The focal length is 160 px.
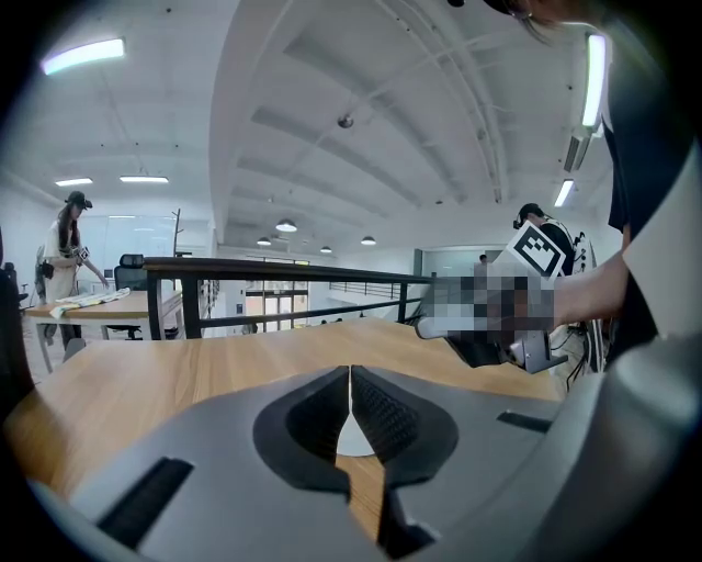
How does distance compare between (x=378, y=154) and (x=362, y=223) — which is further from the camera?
(x=362, y=223)

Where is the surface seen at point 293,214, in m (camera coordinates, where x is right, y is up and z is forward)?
(-2.326, 2.820, 6.417)

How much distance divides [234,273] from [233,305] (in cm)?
900.5

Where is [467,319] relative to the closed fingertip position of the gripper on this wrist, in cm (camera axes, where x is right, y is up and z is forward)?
(11.8, 1.3, 4.4)

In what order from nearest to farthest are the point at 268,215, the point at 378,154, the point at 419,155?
the point at 419,155 < the point at 378,154 < the point at 268,215

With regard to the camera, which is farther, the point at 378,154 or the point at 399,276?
the point at 378,154

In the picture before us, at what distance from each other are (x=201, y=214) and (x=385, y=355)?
21.405 feet

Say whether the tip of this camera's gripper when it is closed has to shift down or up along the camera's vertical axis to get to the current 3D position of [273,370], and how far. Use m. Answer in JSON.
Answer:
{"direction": "down", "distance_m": 0.152}

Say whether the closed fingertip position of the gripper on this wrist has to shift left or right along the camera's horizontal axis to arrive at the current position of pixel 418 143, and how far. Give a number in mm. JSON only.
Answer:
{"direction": "right", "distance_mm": 1448}

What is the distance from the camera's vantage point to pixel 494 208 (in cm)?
425.2

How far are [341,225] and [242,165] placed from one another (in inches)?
194.47

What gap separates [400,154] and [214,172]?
3820mm

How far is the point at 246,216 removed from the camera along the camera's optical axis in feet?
20.631

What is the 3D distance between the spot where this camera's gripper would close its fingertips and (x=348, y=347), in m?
0.425

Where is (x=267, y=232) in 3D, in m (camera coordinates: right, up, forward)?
(-3.974, 2.435, 7.364)

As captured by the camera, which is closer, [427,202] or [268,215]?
[427,202]

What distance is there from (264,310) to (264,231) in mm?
3981

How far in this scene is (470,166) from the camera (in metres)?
3.148

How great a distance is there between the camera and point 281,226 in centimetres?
424.2

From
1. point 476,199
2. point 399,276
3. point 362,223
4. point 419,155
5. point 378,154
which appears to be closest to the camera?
point 399,276

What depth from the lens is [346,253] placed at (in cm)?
842.6

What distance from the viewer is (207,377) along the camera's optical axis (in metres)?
0.265

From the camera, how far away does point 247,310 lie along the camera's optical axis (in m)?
8.127

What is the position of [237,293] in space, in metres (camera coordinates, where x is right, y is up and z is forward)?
(-5.811, -0.569, 7.681)

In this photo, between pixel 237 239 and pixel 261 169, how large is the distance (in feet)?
14.474

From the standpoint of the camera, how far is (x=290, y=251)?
299.93 inches

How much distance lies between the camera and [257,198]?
16.497ft
